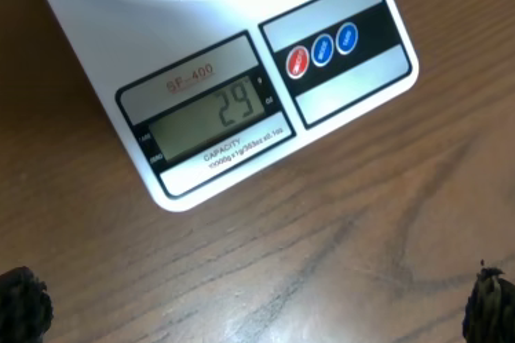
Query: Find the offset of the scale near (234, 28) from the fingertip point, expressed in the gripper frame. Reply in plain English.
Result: The move that takes the tool tip to the scale near (234, 28), in its own frame, is 1.3cm left, 2.9cm up and 13.9cm forward.
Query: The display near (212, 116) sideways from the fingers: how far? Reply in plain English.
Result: The arm's lateral step to align the jaws with the display near (212, 116) is 2.3cm left.
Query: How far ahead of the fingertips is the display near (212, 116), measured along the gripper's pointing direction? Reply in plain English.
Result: Projected onto the approach axis, the distance from the fingertips to the display near (212, 116) comes to 12.0cm.
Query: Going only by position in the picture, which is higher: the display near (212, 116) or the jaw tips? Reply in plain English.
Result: The display near (212, 116) is higher in the picture.
